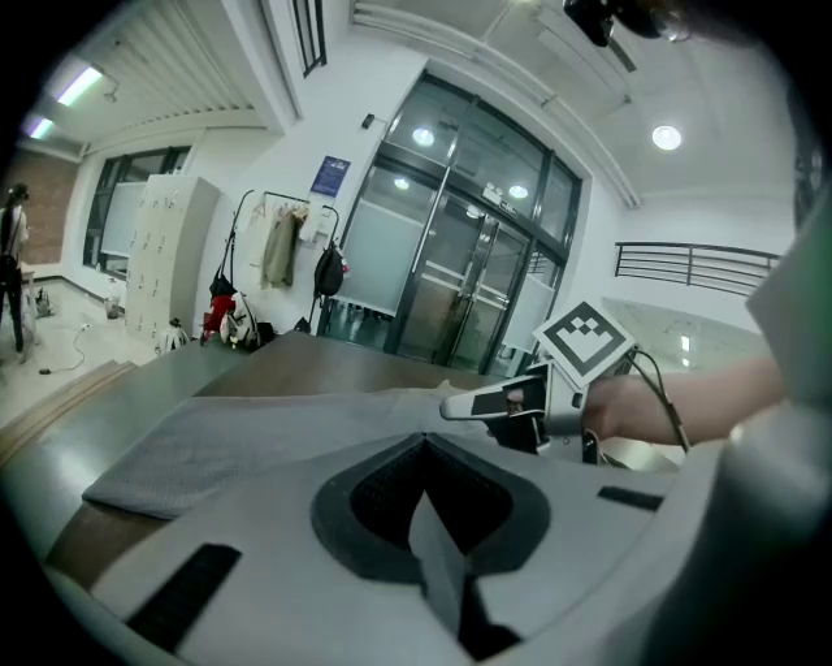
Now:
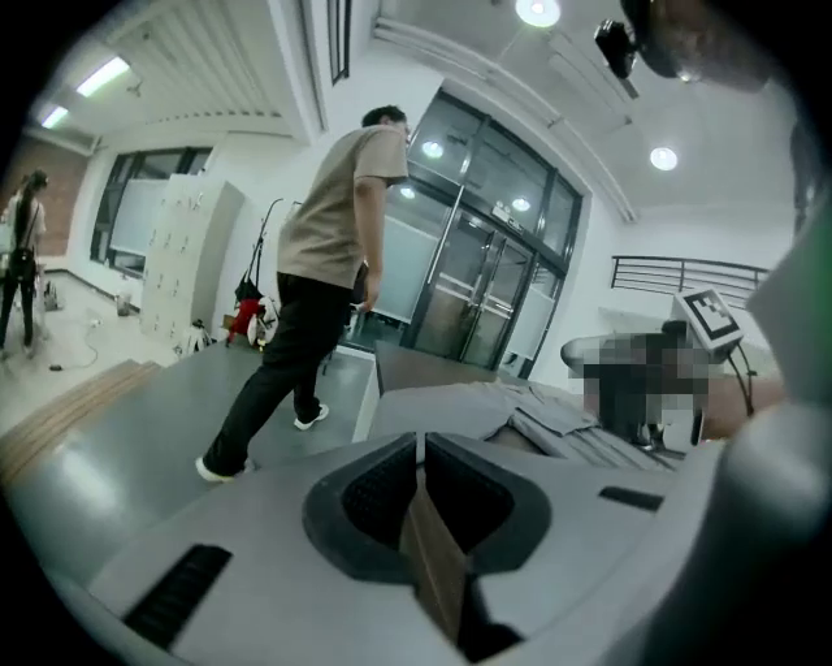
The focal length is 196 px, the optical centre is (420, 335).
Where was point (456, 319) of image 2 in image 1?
[446, 310]
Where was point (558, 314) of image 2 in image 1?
[558, 304]
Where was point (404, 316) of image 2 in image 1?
[389, 308]
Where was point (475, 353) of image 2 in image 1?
[467, 346]
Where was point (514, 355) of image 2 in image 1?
[512, 349]
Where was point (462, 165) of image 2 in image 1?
[450, 148]
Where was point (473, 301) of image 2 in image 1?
[464, 290]
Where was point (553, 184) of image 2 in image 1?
[549, 167]
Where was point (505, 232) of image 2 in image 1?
[498, 216]
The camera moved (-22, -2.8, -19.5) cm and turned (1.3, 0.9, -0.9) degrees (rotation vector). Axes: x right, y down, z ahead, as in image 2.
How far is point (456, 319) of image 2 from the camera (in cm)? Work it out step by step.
In image 1: (446, 310)
Lens distortion: small
Without the rotation = (446, 310) rotated by (-1.3, -0.9, 0.9) degrees = (443, 315)
Parallax in x = 443 - 456 = -13 px
Pixels from centre = 443 - 420 = 23 px
Depth = (focal length * move right - pixels from centre * move ahead) / parallax = (196 * (-22) - 23 * (-19.5)) / (-13) = (-4312 - (-448.5)) / (-13) = -3863.5 / (-13) = 297.2 cm
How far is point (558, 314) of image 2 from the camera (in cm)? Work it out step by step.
In image 1: (558, 304)
Lens distortion: too large to triangulate
Depth: about 326.1 cm
